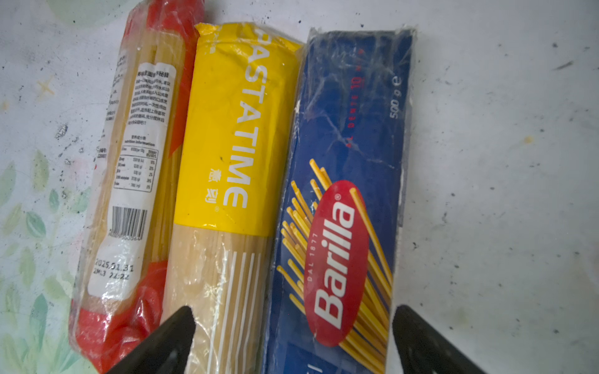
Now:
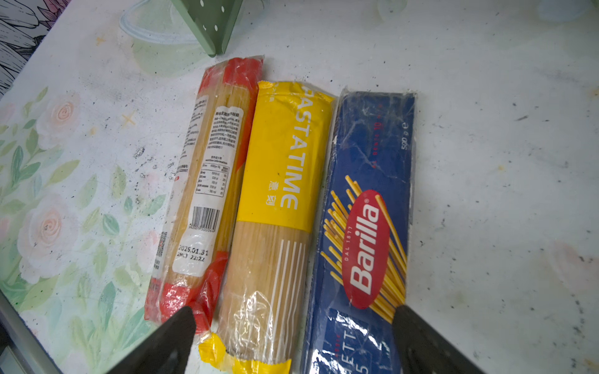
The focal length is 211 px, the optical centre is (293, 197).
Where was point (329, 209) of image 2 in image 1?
[289, 208]
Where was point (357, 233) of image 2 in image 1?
[325, 243]
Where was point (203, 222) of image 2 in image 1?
[124, 227]
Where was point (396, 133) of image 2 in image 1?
[383, 93]
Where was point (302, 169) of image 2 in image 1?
[254, 150]
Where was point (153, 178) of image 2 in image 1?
[80, 164]
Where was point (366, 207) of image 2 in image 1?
[337, 205]
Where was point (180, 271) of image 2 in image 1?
[97, 294]
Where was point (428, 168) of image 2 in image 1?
[427, 143]
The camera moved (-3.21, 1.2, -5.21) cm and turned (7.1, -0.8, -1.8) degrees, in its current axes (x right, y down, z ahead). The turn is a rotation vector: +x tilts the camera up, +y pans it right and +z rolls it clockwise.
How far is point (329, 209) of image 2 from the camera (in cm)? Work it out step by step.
In image 1: (289, 208)
Lens distortion: small
With the camera's turn undone = (289, 208) rotated by (-7.1, 0.8, 1.8) degrees = (291, 234)
Disparity in x = 291 - 329 = -38 px
Pixels from centre = 291 - 293 = -2 px
Depth = (focal length × move right - pixels from centre × move ahead) / disparity = (211 × (-3.21) - (-2) × (-5.21)) / (-38) = (-677.31 - 10.42) / (-38) = -687.73 / (-38) = 18.1 cm
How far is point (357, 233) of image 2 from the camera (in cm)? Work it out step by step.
In image 1: (325, 243)
Lens distortion: small
With the camera's turn undone = (325, 243) rotated by (-7.1, 0.8, 1.8) degrees = (327, 273)
Disparity in y = 273 - 233 = 40 px
Pixels from centre = 273 - 197 = 76 px
Depth = (focal length × move down - pixels from centre × move ahead) / disparity = (211 × 1.2 - 76 × (-5.21)) / 40 = (253.2 - (-395.96)) / 40 = 649.16 / 40 = 16.2 cm
